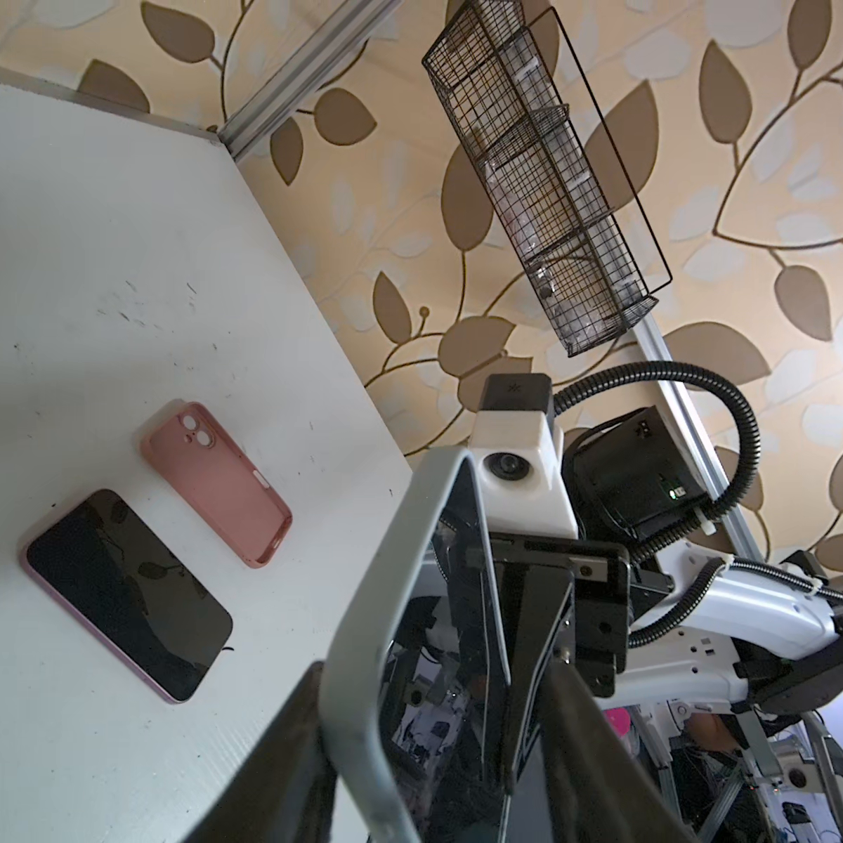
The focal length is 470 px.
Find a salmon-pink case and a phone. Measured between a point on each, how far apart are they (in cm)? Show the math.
Salmon-pink case: at (188, 449), depth ≈ 42.7 cm
Phone: at (100, 557), depth ≈ 32.9 cm
Offset in the image plane ≈ 6.6 cm
Depth offset = 42.7 − 32.9 = 9.8 cm
Total distance = √(offset in the image plane² + depth offset²) = √(6.6² + 9.8²) = 11.8 cm
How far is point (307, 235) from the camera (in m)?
0.774
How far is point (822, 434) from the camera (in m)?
0.664
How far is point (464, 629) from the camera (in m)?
0.114
